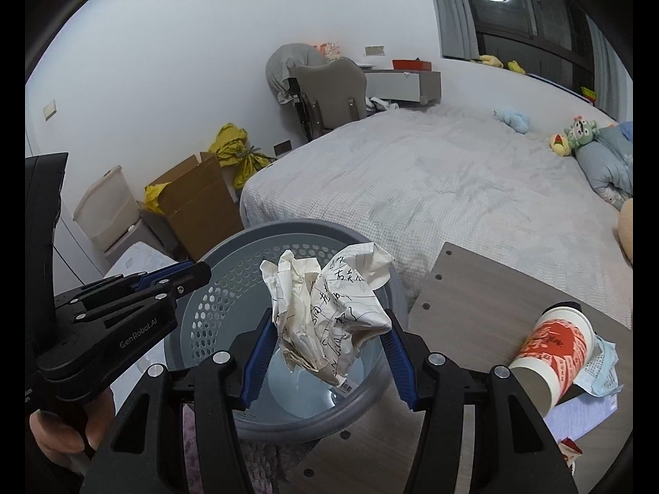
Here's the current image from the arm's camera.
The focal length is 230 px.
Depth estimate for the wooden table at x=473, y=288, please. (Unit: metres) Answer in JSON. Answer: {"value_m": 0.223}
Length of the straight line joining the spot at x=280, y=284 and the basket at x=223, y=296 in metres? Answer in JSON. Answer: {"value_m": 0.245}
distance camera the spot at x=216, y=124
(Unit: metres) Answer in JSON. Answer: {"value_m": 1.213}
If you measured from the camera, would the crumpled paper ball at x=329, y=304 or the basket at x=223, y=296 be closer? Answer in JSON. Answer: {"value": "crumpled paper ball"}
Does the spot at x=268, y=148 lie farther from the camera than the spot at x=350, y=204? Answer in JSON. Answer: {"value": true}
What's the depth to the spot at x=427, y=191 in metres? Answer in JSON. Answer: {"value_m": 0.534}
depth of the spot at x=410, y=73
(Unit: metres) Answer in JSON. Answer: {"value_m": 0.967}
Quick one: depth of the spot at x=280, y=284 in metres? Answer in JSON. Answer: {"value_m": 0.111}
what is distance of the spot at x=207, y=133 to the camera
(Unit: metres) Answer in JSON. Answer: {"value_m": 1.197}
